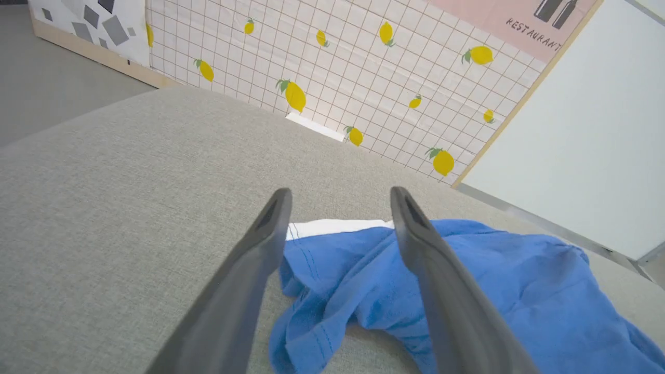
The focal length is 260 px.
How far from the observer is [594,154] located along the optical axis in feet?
3.071

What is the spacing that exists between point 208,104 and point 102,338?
0.323 m

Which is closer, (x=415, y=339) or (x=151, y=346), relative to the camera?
(x=151, y=346)

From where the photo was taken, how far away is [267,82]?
898 mm

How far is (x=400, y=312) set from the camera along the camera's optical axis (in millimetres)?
171

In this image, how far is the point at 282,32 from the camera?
31.42 inches

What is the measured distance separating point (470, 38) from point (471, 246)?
72.6 cm

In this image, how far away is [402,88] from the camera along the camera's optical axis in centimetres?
81.7

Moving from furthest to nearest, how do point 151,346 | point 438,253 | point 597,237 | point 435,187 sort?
point 597,237
point 435,187
point 151,346
point 438,253

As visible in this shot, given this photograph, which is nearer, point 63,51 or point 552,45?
point 552,45

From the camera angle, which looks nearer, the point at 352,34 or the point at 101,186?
the point at 101,186

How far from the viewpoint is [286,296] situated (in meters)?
0.192

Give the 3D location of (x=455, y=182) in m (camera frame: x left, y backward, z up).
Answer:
(-0.468, -0.947, -0.022)

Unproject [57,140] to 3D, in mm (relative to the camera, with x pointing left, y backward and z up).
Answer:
(280, -245, 37)

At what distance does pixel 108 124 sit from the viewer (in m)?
0.284

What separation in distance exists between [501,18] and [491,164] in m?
0.575

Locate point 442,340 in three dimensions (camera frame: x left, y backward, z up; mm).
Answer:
(-27, -61, -40)

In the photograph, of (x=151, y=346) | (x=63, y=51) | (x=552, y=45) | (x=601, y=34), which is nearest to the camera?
(x=151, y=346)

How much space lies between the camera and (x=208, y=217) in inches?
8.73

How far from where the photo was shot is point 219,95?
0.430 meters

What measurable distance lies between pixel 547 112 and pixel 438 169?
443mm

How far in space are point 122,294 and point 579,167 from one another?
140.2 cm

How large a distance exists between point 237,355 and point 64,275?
18.1 centimetres
